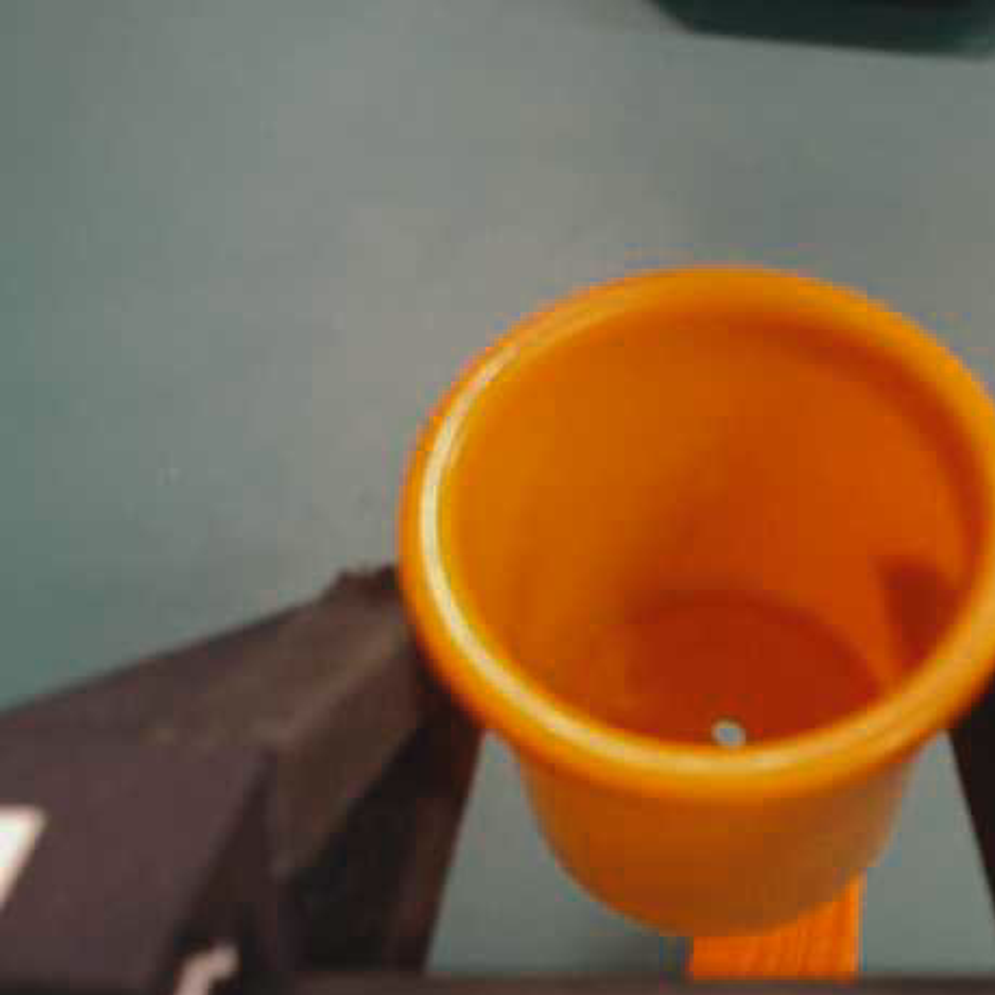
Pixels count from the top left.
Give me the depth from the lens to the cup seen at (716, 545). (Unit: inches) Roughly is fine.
roughly 6 inches

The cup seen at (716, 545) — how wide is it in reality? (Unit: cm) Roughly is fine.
roughly 5 centimetres

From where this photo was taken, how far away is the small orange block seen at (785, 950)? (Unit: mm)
roughly 198 millimetres

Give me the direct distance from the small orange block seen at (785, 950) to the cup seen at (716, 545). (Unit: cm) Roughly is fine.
roughly 7 centimetres

